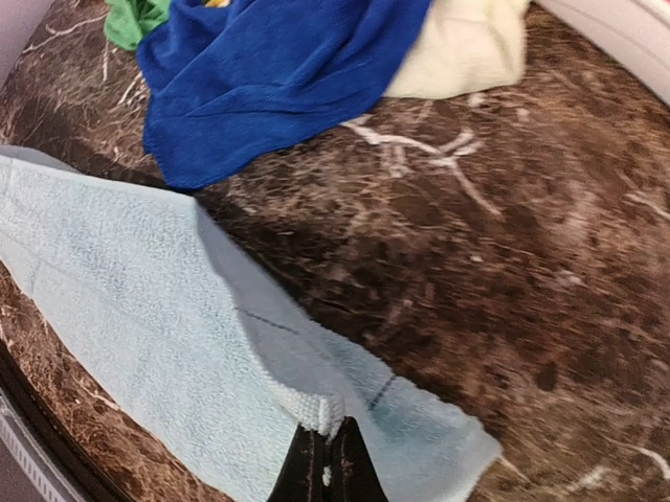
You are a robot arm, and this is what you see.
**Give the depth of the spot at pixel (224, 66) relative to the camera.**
21.5 centimetres

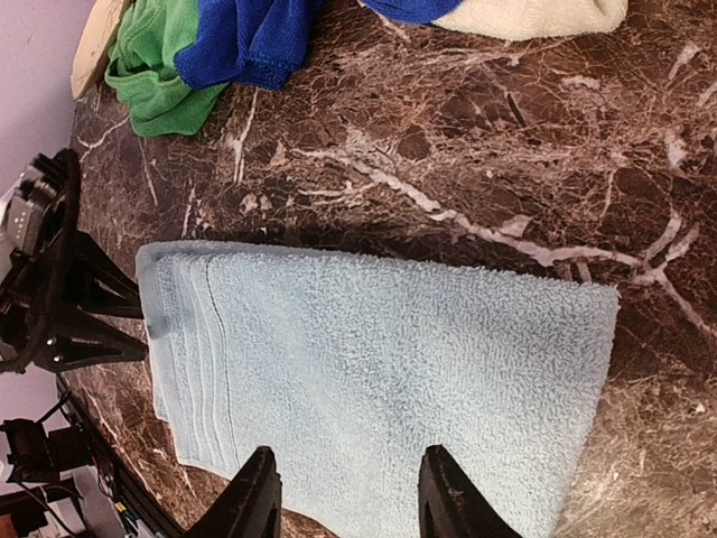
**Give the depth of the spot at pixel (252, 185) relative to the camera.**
22.7 centimetres

